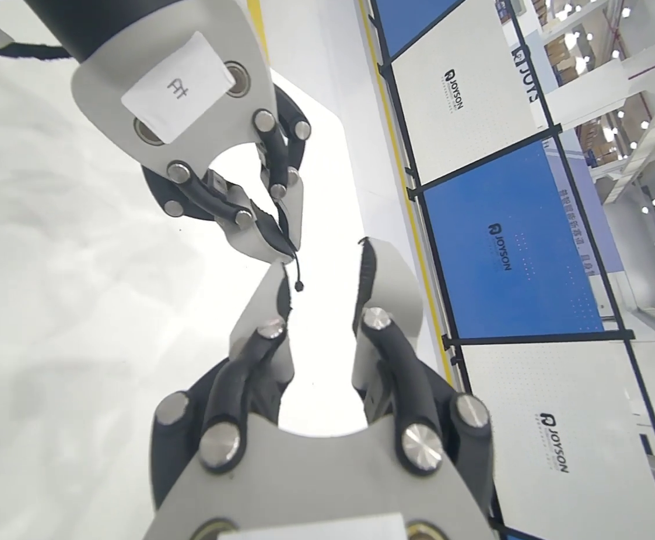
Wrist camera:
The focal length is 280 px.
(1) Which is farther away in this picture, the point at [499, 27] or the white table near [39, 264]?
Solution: the point at [499, 27]
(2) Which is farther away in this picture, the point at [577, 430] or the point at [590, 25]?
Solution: the point at [590, 25]
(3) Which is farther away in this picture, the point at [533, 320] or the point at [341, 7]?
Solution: the point at [341, 7]
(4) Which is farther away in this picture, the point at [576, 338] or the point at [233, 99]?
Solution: the point at [576, 338]
